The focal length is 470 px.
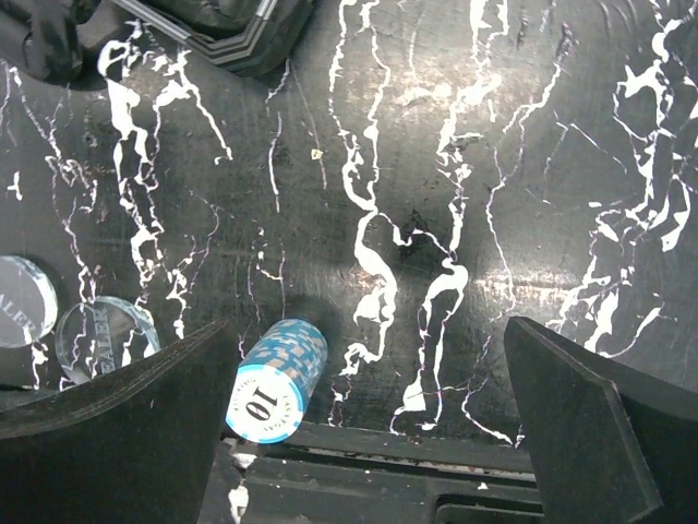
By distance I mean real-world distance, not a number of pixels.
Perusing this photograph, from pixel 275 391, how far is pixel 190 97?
0.166 meters

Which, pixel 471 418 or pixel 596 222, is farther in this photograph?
pixel 471 418

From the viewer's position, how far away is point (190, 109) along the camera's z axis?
0.267 m

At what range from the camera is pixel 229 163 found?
0.269 m

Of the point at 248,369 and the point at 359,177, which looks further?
the point at 359,177

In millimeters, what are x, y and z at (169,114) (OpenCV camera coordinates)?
(-99, -82, 269)

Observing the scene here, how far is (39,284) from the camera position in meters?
0.297

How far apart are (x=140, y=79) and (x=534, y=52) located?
21.2 cm

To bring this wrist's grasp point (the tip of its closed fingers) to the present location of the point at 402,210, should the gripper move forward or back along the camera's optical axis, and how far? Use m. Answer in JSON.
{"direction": "forward", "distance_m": 0.111}

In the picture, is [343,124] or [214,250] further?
[214,250]

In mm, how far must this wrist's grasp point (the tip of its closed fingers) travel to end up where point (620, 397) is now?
80

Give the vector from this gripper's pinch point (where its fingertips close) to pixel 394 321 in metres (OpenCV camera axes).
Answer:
(0.019, 0.014, 0.124)

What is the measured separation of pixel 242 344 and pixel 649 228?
0.791 feet

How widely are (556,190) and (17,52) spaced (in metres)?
0.289

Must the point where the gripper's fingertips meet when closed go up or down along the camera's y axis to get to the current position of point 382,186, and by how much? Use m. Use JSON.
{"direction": "up", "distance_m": 0.062}

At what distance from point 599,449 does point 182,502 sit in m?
0.089

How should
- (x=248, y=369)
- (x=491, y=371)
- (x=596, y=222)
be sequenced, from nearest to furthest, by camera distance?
1. (x=248, y=369)
2. (x=596, y=222)
3. (x=491, y=371)

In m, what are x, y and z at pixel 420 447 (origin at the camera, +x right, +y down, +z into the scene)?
(0.044, 0.114, 0.288)

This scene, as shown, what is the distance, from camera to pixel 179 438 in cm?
10.7

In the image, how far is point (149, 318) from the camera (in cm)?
29.7

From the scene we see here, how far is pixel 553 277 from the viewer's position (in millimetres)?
254

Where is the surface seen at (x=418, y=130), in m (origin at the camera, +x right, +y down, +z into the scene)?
(0.037, -0.070, 0.250)

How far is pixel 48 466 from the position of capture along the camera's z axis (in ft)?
0.216

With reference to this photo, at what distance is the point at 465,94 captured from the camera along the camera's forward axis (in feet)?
0.796

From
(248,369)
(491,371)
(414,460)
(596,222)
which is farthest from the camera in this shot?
(414,460)

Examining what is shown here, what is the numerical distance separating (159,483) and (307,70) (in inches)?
8.43

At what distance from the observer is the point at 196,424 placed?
11.6cm
